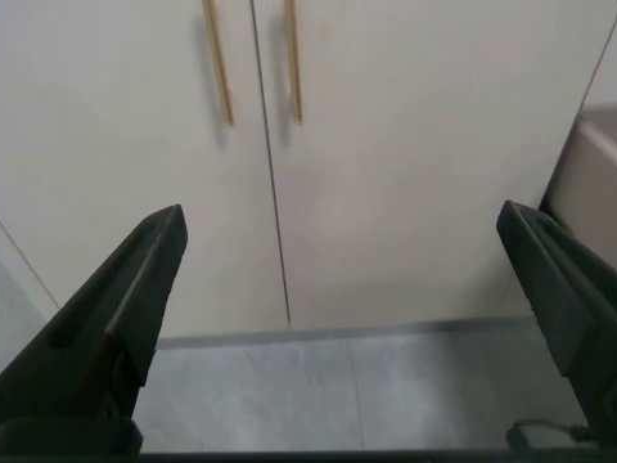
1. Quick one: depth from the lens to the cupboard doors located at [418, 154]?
21.6 inches
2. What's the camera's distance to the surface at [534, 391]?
31.2 inches
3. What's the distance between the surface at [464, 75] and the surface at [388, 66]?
3.6 inches
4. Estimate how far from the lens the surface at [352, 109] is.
19.6 inches
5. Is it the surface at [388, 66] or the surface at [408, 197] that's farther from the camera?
the surface at [408, 197]
